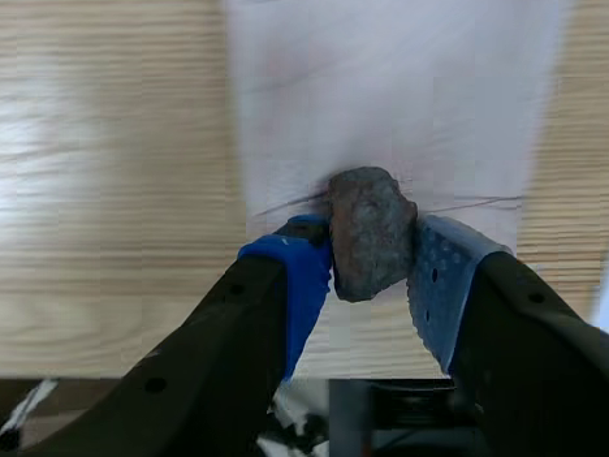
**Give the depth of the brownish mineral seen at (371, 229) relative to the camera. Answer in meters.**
About 0.129 meters

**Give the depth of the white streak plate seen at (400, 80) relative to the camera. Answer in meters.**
About 0.101 meters

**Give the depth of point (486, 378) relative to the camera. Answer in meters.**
About 0.111 meters

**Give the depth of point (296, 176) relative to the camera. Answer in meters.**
About 0.114 meters

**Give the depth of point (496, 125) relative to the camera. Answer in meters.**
About 0.106 meters

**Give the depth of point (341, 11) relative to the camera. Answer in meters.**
About 0.094 meters

